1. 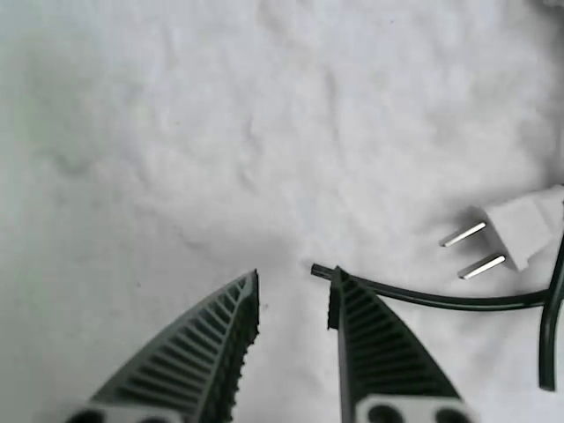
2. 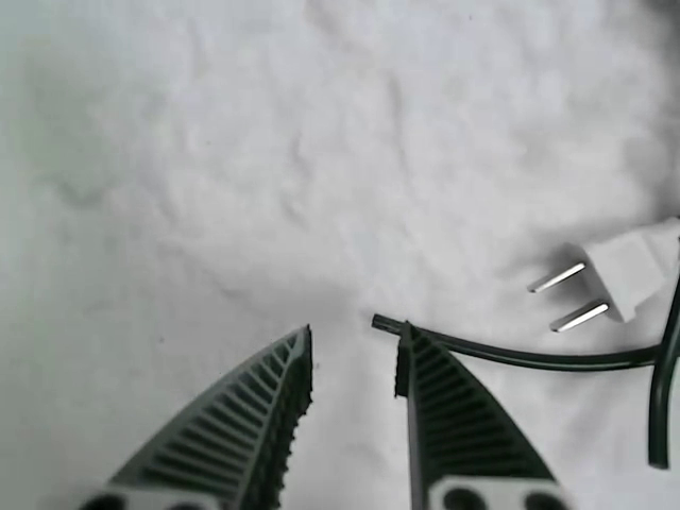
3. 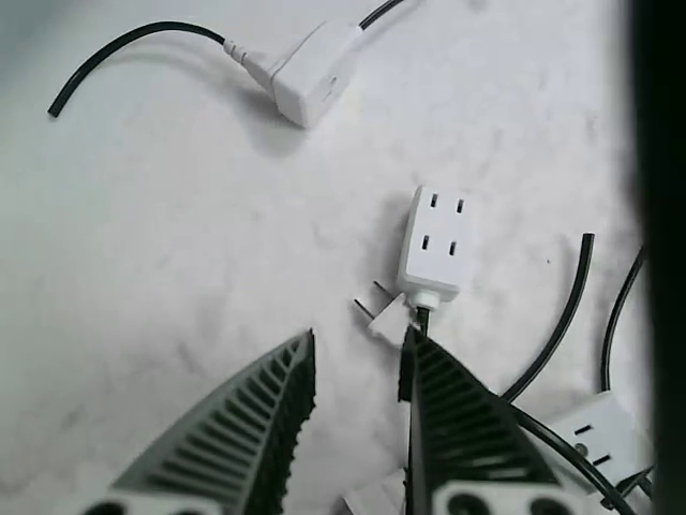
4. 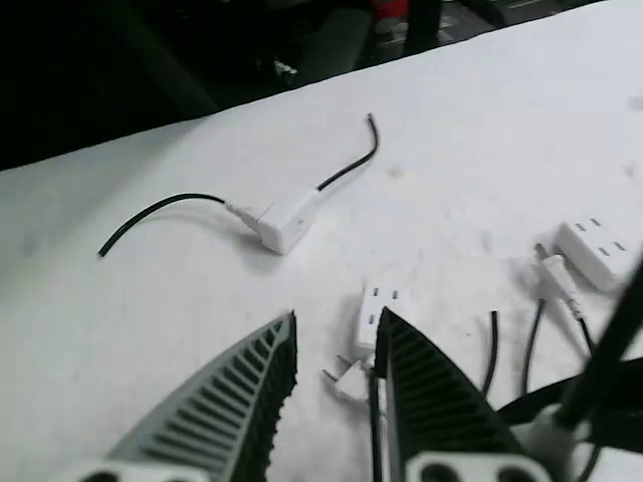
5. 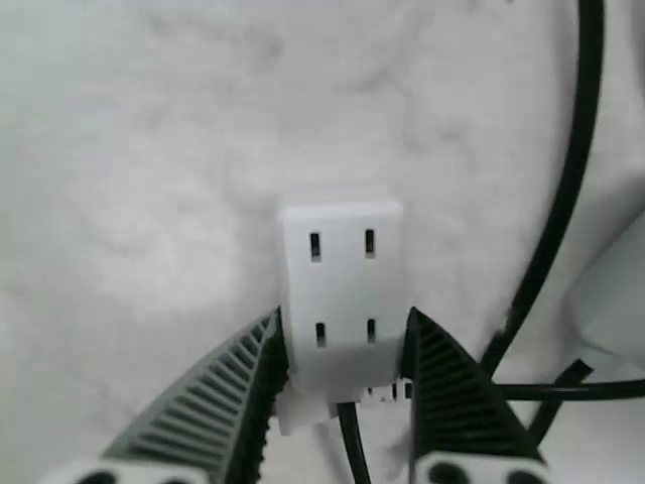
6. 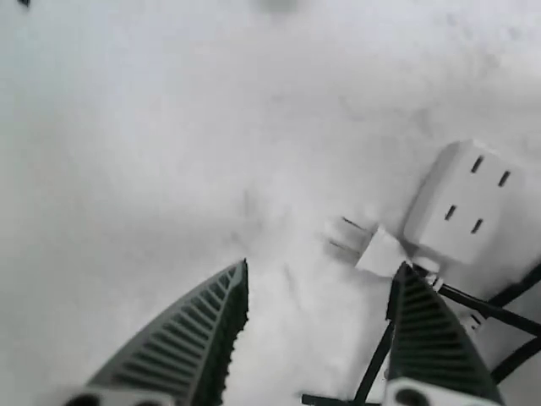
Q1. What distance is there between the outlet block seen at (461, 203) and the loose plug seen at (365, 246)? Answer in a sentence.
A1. The distance from the outlet block seen at (461, 203) to the loose plug seen at (365, 246) is 4.2cm.

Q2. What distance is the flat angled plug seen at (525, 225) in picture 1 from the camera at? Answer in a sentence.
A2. The camera sees the flat angled plug seen at (525, 225) in picture 1 at a depth of 10.9cm.

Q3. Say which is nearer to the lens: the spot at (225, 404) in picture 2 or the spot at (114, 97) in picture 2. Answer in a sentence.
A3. Checking the spot at (225, 404) in picture 2 against the spot at (114, 97) in picture 2, the one with less depth is the spot at (225, 404) in picture 2.

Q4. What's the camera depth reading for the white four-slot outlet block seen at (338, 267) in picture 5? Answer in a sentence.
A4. Along the camera's viewing axis, the white four-slot outlet block seen at (338, 267) in picture 5 is 10.4cm out.

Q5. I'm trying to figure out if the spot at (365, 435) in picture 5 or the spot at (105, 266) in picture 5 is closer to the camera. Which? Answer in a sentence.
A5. The spot at (365, 435) in picture 5 and the spot at (105, 266) in picture 5 differ in depth, and the closer of them is the spot at (105, 266) in picture 5.

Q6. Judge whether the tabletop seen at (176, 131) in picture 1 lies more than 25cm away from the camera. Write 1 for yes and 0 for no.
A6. 0

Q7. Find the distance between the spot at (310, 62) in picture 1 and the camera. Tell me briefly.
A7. The depth of the spot at (310, 62) in picture 1 is 12.3cm.

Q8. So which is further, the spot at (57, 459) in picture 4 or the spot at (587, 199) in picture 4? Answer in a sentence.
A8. As for the spot at (57, 459) in picture 4 and the spot at (587, 199) in picture 4, the farther away is the spot at (587, 199) in picture 4.

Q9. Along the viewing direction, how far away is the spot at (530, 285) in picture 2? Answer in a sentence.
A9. From the lens, the spot at (530, 285) in picture 2 is about 12.4cm away.

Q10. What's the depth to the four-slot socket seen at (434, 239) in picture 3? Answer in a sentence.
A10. The four-slot socket seen at (434, 239) in picture 3 sits 20.3cm from the camera.

